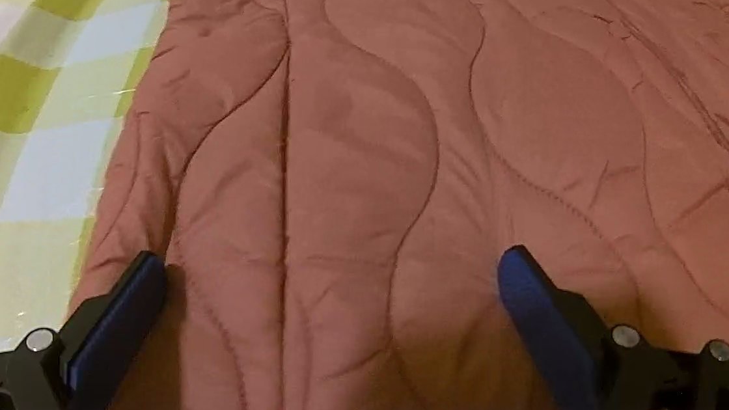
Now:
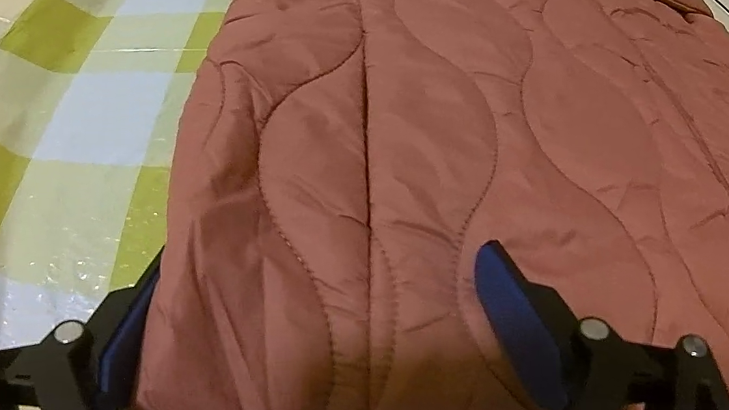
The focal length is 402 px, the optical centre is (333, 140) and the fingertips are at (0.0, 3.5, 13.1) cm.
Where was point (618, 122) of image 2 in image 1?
[590, 96]
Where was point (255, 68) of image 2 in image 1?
[169, 113]
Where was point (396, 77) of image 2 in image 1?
[321, 89]
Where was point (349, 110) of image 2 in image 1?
[265, 137]
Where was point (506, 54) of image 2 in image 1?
[451, 38]
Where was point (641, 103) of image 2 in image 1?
[619, 66]
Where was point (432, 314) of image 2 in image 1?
[353, 356]
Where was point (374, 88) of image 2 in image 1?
[295, 105]
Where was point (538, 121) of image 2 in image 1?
[489, 112]
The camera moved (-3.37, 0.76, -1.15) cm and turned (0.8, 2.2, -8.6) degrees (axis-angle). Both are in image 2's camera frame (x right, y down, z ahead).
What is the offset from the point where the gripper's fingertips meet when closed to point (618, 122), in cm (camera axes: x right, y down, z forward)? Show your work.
Same point in image 1: (590, 96)
Lens distortion: too large to triangulate
Depth by eye ≈ 15.9 cm
Right of the camera ≈ 13.8 cm
Down from the camera ≈ -0.9 cm
Offset = (right, down, depth) − fingertips = (13.8, -0.9, 15.9) − (0.0, 3.5, 13.1) = (13.8, -4.4, 2.8) cm
Between the fingers? no
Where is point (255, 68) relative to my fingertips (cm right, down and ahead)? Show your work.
Same point in image 1: (169, 113)
Lens distortion: small
Corrected for the turn = (169, 113) rotated by (-0.8, -2.2, 8.6) degrees = (157, 92)
Disparity in x = 157 − 255 = -98 px
Pixels from centre = 157 − 333 = -176 px
Depth = (focal length × move right − pixels from centre × move ahead) / disparity = (402 × (-3.37) − (-176) × (-1.15)) / (-98) = (-1354.74 − 202.4) / (-98) = -1557.14 / (-98) = 15.9 cm
Right of the camera = (x − centre x) × depth / focal length = (255 − 333) × 15.9 / 402 = -3.1 cm
Down from the camera = (y − centre y) × depth / focal length = (68 − 140) × 15.9 / 402 = -2.8 cm
Offset = (right, down, depth) − fingertips = (-3.1, -2.8, 15.9) − (0.0, 3.5, 13.1) = (-3.1, -6.3, 2.8) cm
Between the fingers? no
